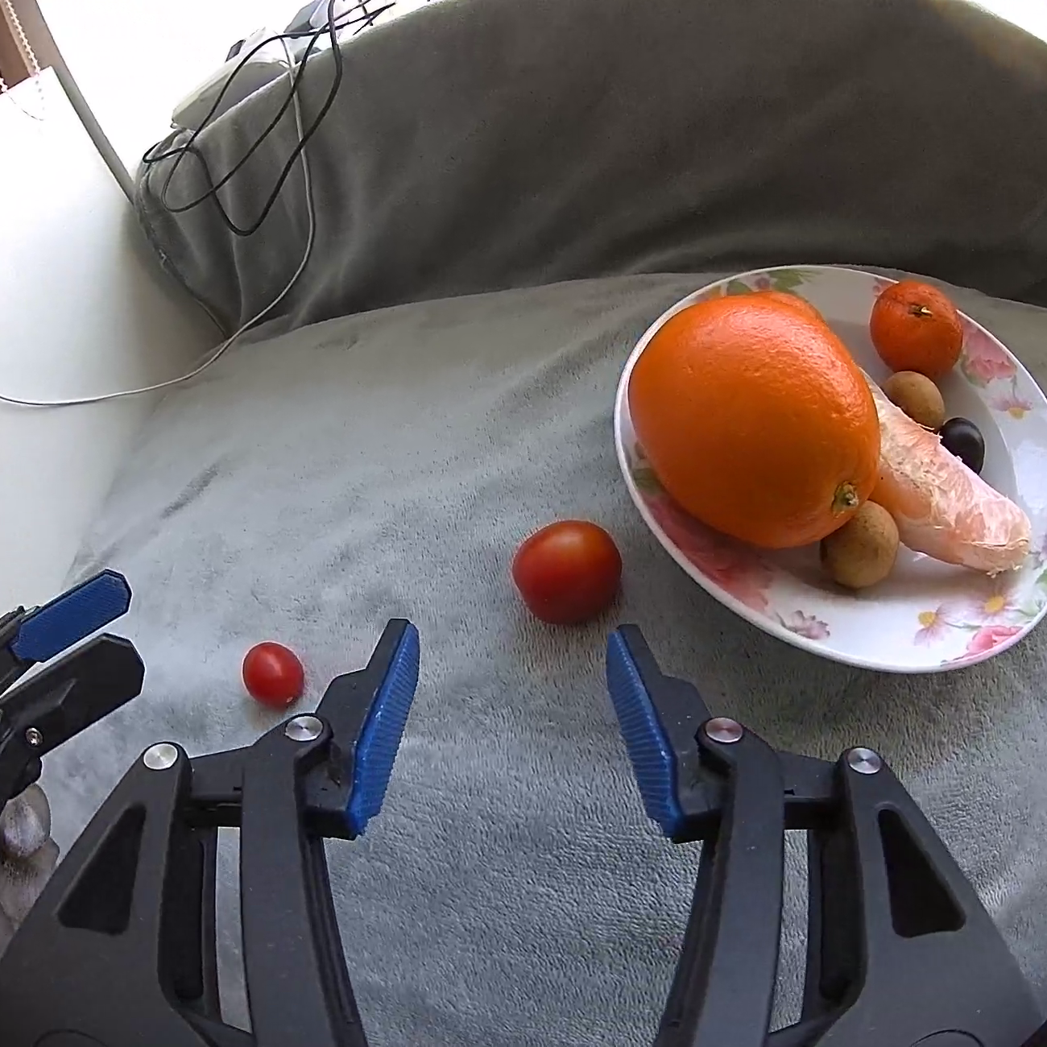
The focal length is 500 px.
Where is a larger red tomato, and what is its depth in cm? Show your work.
Location: (569, 564)
Endpoints: (521, 596), (616, 548)
Size in pixels = sqrt((616 - 521)^2 + (596 - 548)^2) = 106 px
True size ≈ 3.1 cm
Depth = focal length * true size / size in pixels = 500 * 3.1 / 106 = 14.6 cm
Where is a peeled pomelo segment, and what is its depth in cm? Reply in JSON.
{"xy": [922, 470], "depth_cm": 10.5}
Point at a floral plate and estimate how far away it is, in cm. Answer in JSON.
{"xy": [891, 626], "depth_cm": 9.6}
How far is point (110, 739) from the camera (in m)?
0.17
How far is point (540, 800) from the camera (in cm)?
12.0
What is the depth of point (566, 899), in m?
0.10
